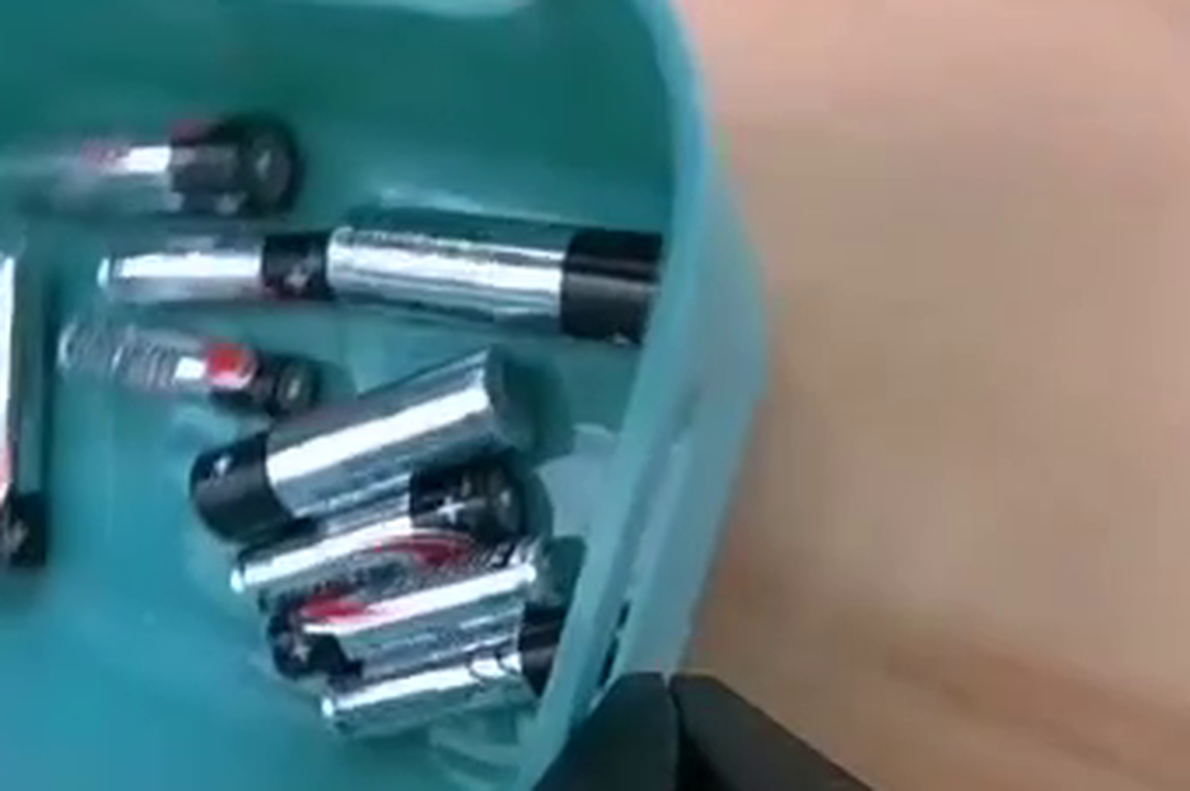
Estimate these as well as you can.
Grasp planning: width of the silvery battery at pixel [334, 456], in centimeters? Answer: 1.4 centimeters
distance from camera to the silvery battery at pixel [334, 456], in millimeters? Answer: 159 millimeters
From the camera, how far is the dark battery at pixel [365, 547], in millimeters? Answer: 160 millimeters
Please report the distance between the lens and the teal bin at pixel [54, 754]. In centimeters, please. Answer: 17.5 centimeters
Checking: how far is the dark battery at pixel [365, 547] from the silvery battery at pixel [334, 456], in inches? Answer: 0.5 inches
